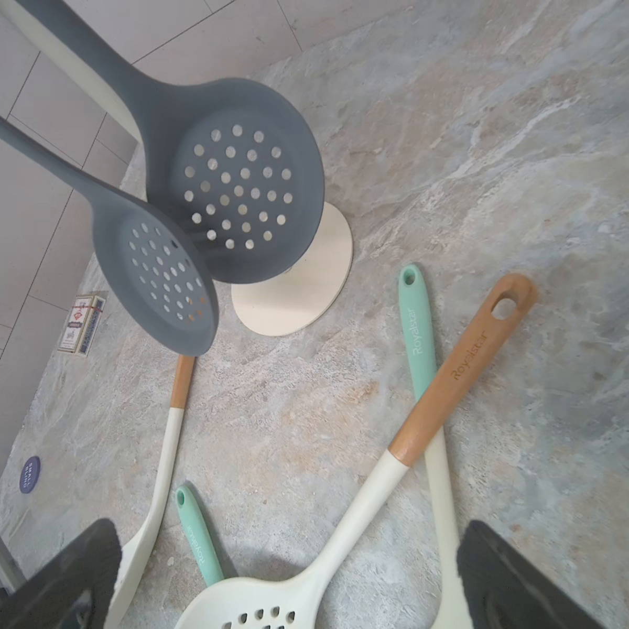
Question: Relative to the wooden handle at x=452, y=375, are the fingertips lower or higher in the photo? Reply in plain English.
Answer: The fingertips are lower in the photo.

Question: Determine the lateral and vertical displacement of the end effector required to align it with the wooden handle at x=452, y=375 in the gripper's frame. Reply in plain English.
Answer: The in-plane displacement from the gripper axis to the wooden handle at x=452, y=375 amounts to 100 millimetres right and 30 millimetres down.

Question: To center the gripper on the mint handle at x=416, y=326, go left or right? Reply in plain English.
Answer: From the hand's current position, the mint handle at x=416, y=326 is to the right.

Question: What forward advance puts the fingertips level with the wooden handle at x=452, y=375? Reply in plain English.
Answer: Depth-wise, along the approach, the wooden handle at x=452, y=375 lies in front of the fingers by 120 millimetres.

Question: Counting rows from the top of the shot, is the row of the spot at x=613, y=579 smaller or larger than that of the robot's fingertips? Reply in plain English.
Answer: The row number is larger for the spot at x=613, y=579.

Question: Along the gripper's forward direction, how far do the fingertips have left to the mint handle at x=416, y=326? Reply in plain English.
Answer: The along-axis distance from the fingertips to the mint handle at x=416, y=326 works out to 173 millimetres.

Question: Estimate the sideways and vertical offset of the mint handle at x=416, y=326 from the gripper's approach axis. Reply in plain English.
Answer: To center the mint handle at x=416, y=326 on the tool axis, the gripper moves 94 millimetres right and 25 millimetres down.

